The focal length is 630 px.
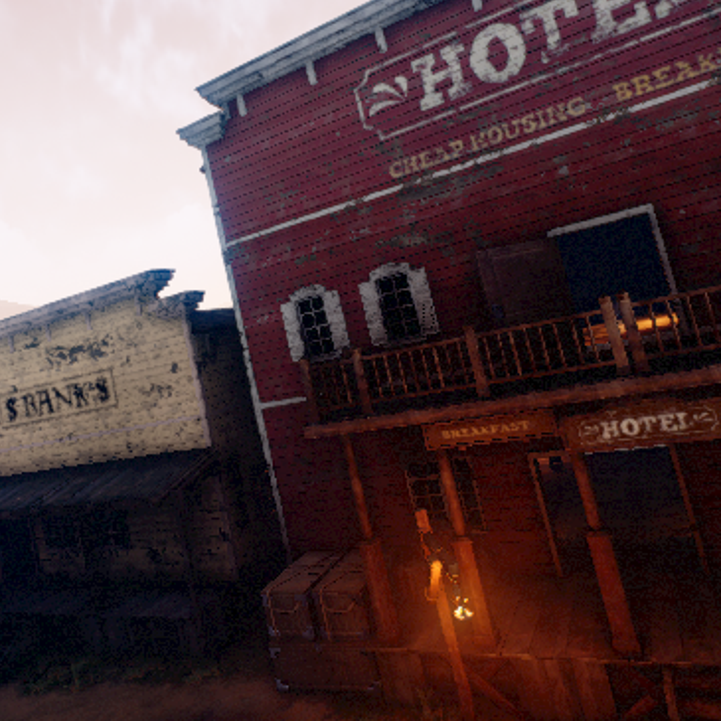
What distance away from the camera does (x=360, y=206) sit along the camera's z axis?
1366 cm

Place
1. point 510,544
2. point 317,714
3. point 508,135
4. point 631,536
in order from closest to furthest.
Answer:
point 317,714 < point 508,135 < point 510,544 < point 631,536

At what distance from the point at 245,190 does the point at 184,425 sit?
20.2 ft

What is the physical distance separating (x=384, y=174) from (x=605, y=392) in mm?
6582

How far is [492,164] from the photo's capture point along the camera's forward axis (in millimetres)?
12582

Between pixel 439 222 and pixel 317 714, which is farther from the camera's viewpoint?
pixel 439 222

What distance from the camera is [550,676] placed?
10.5 meters

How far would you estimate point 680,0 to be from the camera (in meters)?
11.2

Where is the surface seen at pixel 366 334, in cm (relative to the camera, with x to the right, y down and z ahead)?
(6, -63, 1398)

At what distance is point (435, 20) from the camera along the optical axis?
12.6 meters

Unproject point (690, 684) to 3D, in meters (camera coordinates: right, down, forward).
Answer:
(4.16, 4.11, 9.58)

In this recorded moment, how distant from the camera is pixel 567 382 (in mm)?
9644

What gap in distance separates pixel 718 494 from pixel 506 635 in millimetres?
4324

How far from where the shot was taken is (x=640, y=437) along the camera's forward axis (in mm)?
9254

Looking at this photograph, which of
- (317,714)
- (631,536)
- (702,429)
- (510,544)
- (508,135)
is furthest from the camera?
(631,536)

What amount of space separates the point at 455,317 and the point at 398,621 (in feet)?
19.0

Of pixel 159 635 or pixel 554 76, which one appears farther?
pixel 159 635

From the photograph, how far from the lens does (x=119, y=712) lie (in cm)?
1266

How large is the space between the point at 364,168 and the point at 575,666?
956 cm

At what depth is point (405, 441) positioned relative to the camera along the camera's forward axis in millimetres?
13947

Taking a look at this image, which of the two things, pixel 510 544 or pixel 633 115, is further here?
pixel 510 544

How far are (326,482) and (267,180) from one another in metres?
7.11

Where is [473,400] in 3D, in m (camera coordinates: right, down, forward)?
(1.60, 0.52, 9.95)
